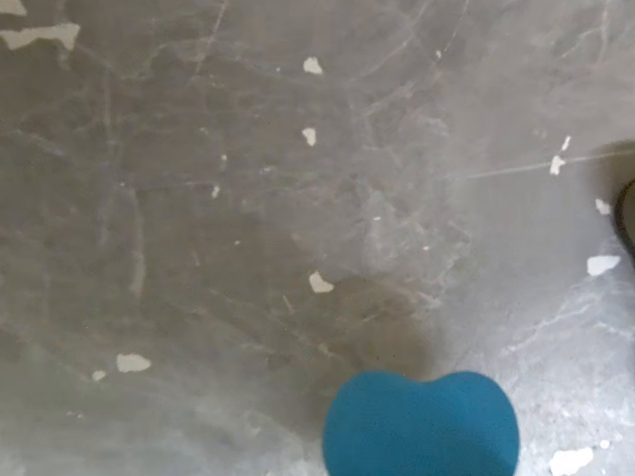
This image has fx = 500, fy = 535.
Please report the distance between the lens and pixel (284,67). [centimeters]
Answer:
~14.0cm.
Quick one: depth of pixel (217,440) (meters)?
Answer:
~0.144m.
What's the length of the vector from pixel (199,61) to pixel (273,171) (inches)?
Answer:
~1.3in.
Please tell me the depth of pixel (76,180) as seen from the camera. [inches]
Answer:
~5.9in.
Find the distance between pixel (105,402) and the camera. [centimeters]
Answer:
~14.9cm.
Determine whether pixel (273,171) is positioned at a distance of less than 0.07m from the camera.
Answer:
Nope.
